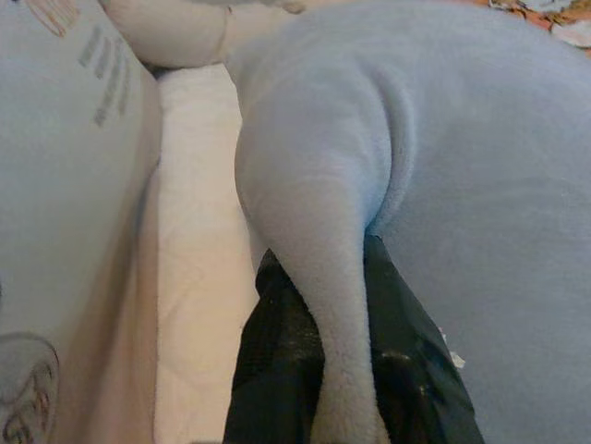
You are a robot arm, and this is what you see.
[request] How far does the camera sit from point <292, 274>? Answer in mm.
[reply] 67
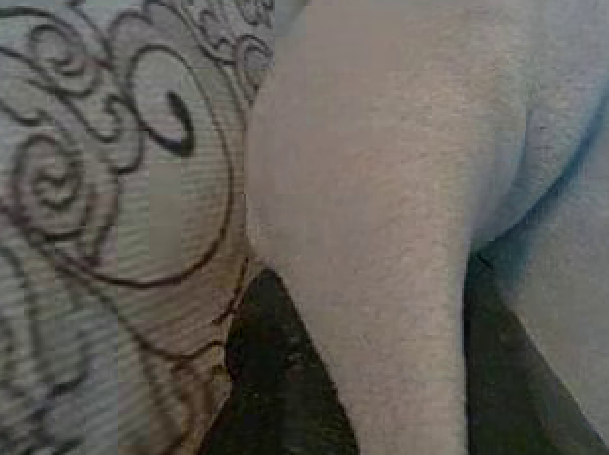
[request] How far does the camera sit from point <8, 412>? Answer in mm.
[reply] 79
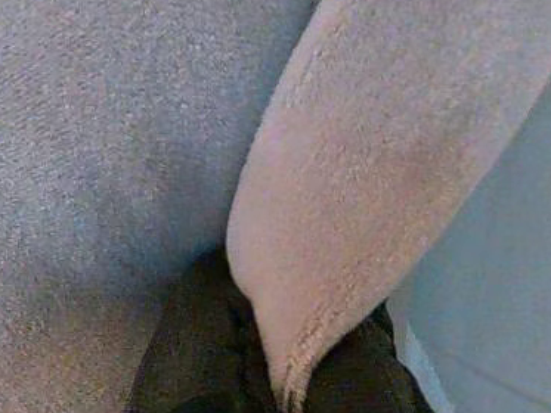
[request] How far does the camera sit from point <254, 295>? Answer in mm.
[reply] 72
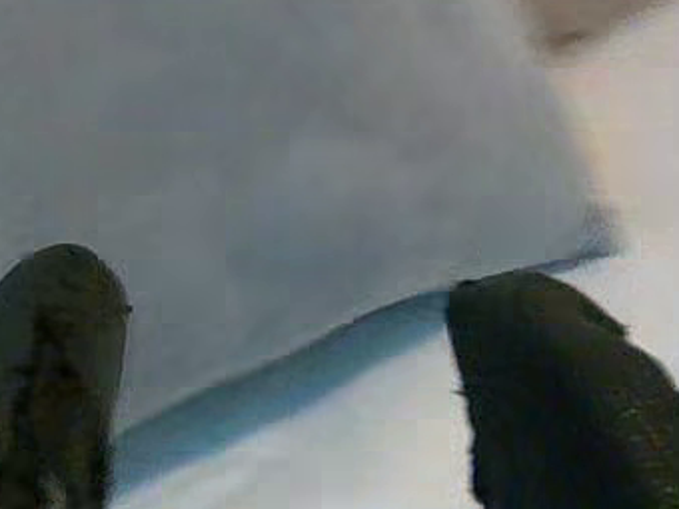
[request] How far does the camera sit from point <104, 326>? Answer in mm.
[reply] 90
